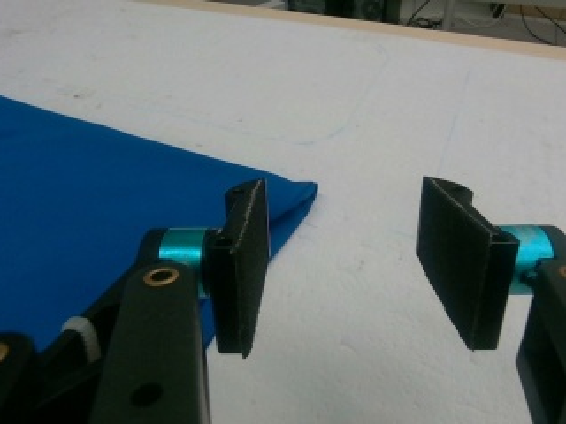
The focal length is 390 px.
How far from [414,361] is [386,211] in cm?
8.6

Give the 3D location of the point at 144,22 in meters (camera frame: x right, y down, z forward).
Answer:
(-0.160, -0.221, 0.454)

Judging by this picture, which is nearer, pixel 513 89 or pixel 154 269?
pixel 154 269

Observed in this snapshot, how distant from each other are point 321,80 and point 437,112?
0.334 ft

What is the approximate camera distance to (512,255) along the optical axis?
0.238 feet

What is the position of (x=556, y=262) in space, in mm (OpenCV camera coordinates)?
(52, 10, 69)

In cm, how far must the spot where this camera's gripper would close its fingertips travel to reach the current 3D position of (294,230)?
9.9

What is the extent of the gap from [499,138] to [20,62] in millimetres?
445

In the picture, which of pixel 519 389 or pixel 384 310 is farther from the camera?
pixel 384 310

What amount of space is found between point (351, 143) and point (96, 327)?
21.8 cm

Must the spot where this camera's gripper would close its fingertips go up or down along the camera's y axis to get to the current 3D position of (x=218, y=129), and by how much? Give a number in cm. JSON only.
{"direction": "up", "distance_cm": 6.7}

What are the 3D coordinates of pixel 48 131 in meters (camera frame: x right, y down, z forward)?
(-0.173, -0.060, 0.293)

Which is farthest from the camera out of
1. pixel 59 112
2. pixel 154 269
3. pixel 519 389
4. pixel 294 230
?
pixel 59 112

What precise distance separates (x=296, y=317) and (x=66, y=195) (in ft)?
0.537

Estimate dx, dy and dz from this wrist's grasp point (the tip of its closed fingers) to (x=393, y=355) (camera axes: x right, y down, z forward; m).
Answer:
(0.031, 0.054, 0.046)

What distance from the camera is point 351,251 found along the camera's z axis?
198mm

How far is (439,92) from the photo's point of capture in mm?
298

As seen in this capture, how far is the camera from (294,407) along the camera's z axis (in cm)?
14.8

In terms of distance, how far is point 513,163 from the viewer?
0.765ft

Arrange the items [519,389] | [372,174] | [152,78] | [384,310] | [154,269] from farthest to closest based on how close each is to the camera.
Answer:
[152,78], [372,174], [384,310], [519,389], [154,269]

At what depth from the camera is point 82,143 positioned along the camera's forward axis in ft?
0.917

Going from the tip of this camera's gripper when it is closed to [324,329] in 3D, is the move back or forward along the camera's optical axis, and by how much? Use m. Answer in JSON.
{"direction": "forward", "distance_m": 0.058}

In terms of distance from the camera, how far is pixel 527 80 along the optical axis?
30.3 cm

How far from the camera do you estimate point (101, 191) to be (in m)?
0.239

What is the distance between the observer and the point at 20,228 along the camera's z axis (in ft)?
0.739

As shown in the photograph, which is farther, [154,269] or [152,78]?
[152,78]

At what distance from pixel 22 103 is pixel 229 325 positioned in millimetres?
341
